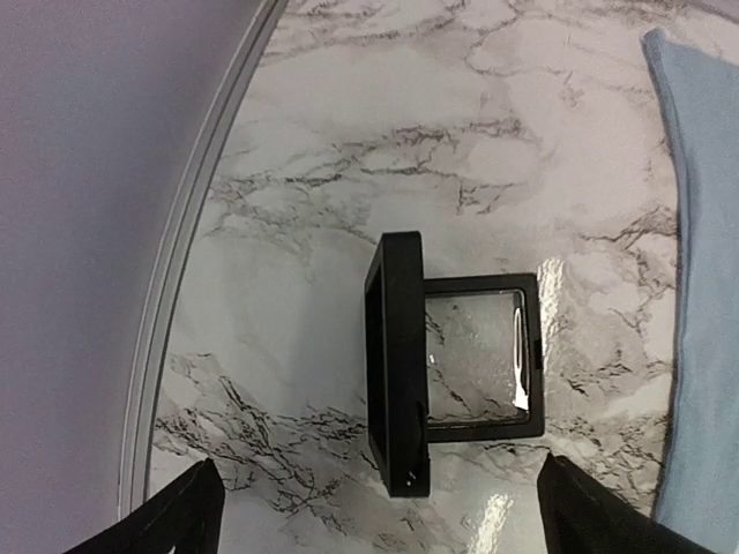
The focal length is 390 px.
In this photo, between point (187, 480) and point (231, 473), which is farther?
point (231, 473)

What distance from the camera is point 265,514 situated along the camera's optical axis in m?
0.169

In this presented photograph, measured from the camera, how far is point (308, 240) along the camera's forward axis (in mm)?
188

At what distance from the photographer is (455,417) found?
162mm

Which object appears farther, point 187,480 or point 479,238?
point 479,238

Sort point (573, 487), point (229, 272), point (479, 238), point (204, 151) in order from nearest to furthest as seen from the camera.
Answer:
point (573, 487), point (479, 238), point (229, 272), point (204, 151)

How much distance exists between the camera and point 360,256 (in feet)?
0.597

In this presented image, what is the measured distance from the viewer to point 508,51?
0.618ft

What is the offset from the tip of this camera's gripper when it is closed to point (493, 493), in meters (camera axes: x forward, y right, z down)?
(0.060, 0.052, 0.040)

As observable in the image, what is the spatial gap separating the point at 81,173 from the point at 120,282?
3.09 inches

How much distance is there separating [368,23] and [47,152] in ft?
0.671

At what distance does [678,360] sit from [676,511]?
0.253ft

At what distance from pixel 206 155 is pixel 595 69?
0.793 ft

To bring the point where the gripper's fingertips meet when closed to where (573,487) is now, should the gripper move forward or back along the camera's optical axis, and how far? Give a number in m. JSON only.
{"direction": "back", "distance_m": 0.020}

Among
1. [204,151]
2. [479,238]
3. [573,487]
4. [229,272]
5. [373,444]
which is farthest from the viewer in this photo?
[204,151]

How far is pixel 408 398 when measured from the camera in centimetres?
9.5

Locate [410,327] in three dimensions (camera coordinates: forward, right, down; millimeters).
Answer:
(98, 9, 11)

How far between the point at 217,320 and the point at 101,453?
0.499ft

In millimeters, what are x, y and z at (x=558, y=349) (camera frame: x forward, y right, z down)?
(159, 81, 29)

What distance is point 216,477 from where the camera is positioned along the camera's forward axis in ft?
0.305

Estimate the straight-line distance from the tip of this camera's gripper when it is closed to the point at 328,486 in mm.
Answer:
88

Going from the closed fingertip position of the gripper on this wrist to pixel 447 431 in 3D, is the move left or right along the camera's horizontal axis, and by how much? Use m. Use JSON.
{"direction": "right", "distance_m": 0.029}

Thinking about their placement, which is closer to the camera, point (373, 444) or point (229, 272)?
point (373, 444)

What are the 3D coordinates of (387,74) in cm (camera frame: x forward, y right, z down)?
(19.8, 0.6, -11.9)

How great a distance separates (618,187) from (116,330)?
1.026ft

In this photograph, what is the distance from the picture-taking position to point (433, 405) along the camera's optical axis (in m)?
0.163

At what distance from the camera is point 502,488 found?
15.2cm
